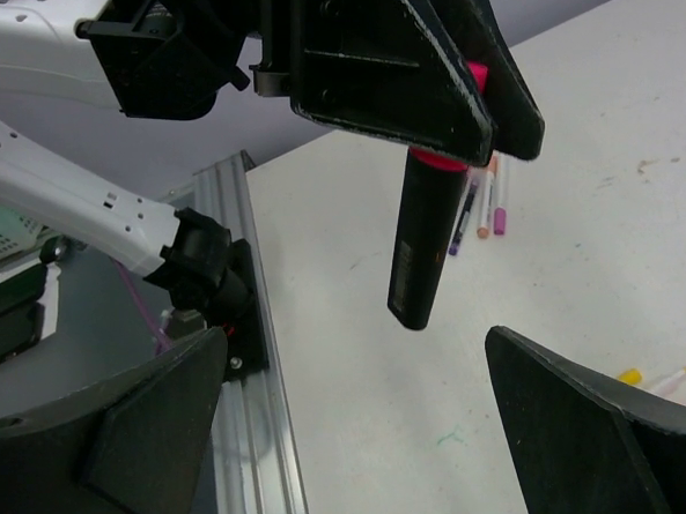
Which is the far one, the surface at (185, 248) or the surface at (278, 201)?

surface at (278, 201)

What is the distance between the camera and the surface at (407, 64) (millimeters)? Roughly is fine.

140

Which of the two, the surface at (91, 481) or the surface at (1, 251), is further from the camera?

surface at (1, 251)

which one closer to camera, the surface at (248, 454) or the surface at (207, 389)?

surface at (207, 389)

